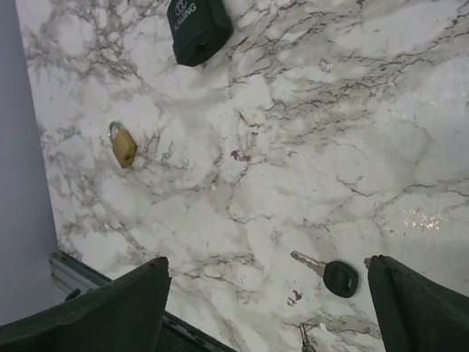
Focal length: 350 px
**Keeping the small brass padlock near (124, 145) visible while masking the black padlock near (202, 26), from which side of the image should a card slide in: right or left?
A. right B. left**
A

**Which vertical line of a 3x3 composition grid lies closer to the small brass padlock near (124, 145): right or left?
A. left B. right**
A

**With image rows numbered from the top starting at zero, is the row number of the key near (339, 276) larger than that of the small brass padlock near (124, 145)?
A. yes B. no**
A

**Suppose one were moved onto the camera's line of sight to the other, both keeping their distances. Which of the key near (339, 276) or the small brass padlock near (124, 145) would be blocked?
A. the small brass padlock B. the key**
A

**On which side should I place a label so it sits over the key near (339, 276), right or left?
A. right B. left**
A

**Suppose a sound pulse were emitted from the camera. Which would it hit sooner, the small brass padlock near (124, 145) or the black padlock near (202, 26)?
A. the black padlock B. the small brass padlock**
A

